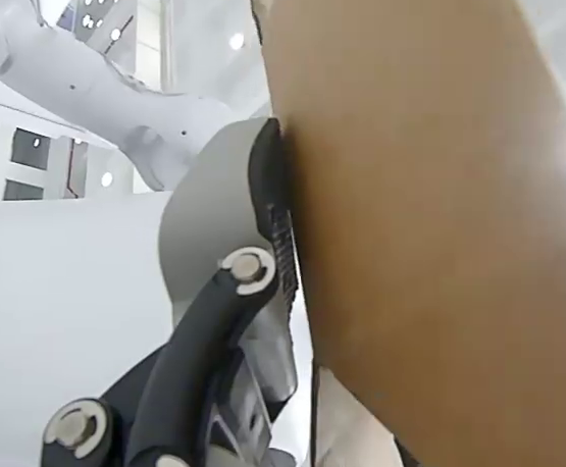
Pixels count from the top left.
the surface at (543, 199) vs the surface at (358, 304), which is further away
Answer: The surface at (358, 304), I'd say.
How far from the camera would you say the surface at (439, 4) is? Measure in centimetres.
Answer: Around 6.3 cm.
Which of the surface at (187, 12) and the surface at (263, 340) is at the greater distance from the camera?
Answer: the surface at (187, 12)
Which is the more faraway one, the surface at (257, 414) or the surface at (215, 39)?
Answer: The surface at (215, 39) is more distant.
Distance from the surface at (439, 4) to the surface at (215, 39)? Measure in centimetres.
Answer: About 755.6 cm, straight-line.
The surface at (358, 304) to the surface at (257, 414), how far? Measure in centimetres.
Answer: I get 2.9 cm.
